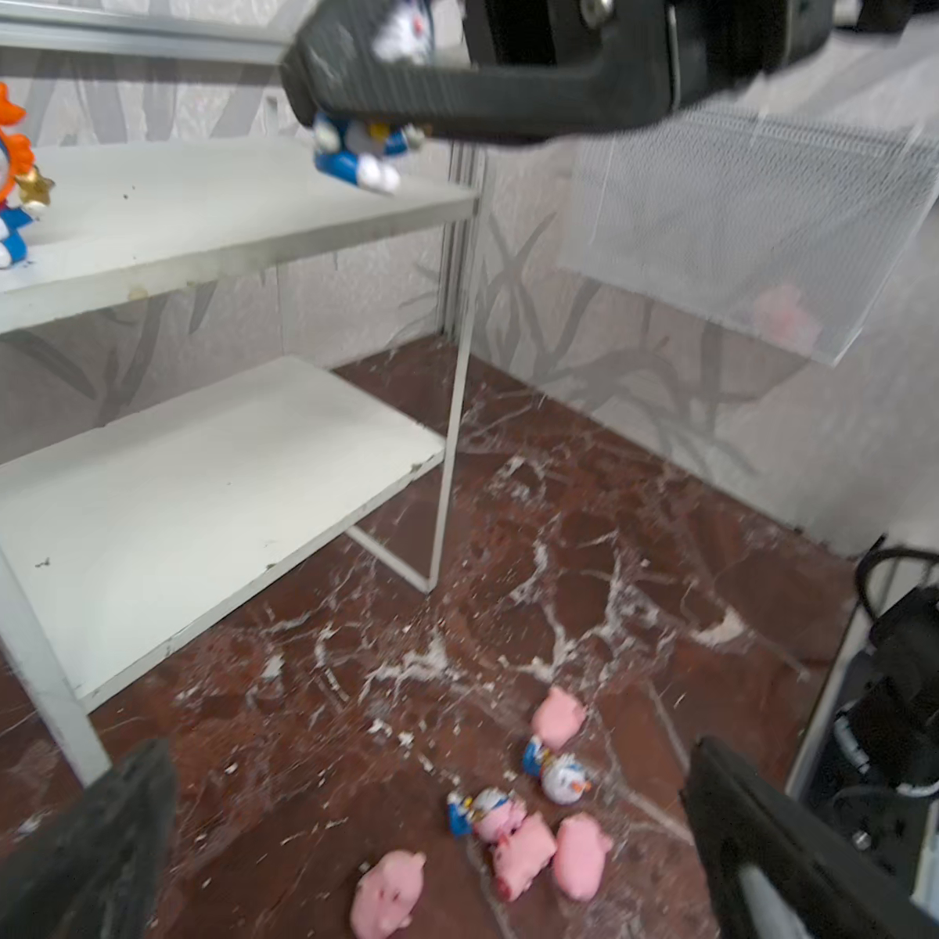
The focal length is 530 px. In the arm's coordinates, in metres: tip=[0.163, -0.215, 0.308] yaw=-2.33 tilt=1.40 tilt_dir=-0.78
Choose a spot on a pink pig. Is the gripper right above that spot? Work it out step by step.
Pink pig: pixel (388, 891)
Spot straight below the gripper: below the image
Gap right in the image ≈ 0.005 m
Gap up in the image ≈ 0.064 m
Image right, in the arm's axes = (cos(yaw), sin(yaw)) = (cos(-2.33), sin(-2.33)) = (-0.688, -0.725)
Image up, in the arm's axes = (-sin(yaw), cos(yaw)) = (0.725, -0.688)
Move = gap right × image right + gap up × image up = 0.005 × (-0.688, -0.725) + 0.064 × (0.725, -0.688) = (0.043, -0.048) m
Target = tip + move = (0.163, -0.215) + (0.043, -0.048) = (0.206, -0.263) m
Length of the move = √(0.043² + (-0.048)²) = 0.064 m
Lined up (within 0.02 m)? 0.064 ≥ 0.02, so no
